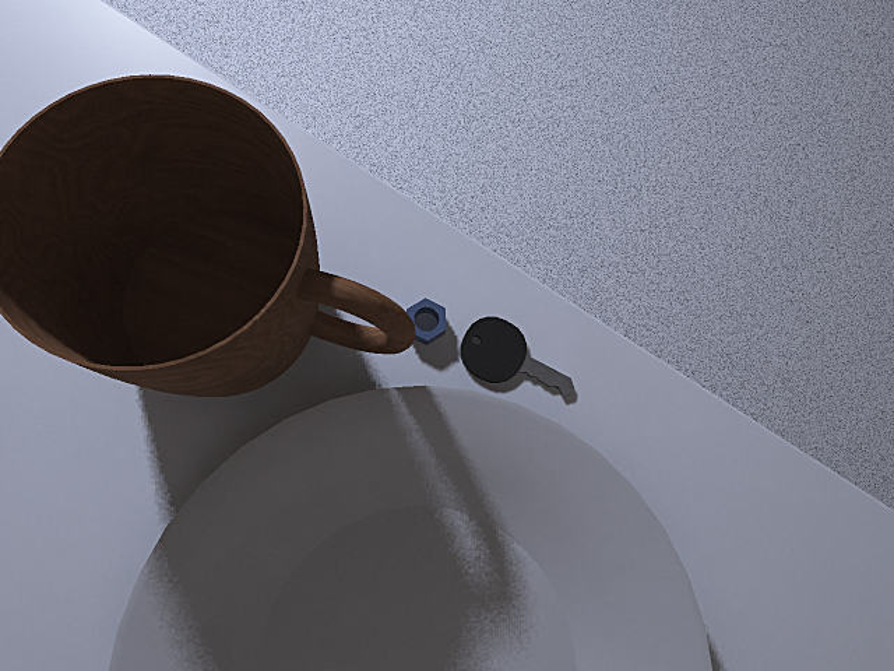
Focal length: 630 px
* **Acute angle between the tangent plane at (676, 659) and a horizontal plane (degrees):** 25 degrees
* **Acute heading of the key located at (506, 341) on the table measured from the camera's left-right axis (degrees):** 28 degrees
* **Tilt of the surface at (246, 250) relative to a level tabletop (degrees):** 0 degrees
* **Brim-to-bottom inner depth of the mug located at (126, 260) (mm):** 83 mm
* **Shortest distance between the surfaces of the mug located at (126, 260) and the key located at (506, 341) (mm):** 36 mm
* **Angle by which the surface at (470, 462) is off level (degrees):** 25 degrees
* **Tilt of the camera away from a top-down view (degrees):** 15 degrees
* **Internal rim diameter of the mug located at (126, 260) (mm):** 90 mm
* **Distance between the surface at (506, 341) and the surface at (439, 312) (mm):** 31 mm
